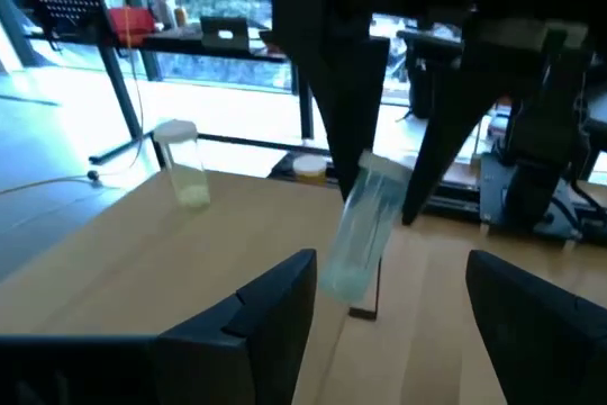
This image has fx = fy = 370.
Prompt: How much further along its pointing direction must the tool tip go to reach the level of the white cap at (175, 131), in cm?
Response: The white cap at (175, 131) is 14.5 centimeters ahead.

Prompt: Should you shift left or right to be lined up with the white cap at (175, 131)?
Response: For the white cap at (175, 131), it's left.

